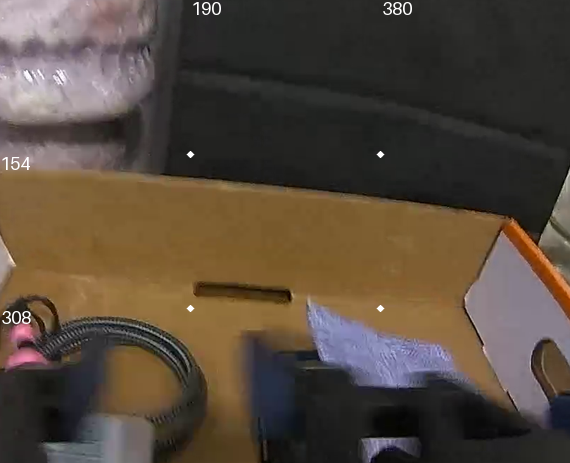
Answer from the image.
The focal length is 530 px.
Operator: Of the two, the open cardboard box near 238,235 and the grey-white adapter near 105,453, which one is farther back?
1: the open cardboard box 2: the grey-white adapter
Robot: 1: the open cardboard box
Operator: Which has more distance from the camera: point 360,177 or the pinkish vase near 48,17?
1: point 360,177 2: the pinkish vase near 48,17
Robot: 1: point 360,177
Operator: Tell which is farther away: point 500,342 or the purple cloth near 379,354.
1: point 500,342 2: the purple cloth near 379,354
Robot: 1: point 500,342
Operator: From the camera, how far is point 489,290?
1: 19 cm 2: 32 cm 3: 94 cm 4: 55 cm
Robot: 2: 32 cm
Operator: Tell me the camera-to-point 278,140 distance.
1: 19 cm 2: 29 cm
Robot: 2: 29 cm
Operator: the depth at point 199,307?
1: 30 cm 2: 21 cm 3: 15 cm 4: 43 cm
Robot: 1: 30 cm
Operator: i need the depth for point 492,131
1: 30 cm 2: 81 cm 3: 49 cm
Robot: 1: 30 cm
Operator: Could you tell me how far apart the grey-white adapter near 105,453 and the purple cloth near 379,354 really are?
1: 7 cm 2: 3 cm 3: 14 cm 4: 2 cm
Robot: 3: 14 cm
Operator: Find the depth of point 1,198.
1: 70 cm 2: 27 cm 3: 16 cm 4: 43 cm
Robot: 2: 27 cm
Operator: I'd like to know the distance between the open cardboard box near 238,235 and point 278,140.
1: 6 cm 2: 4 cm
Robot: 1: 6 cm
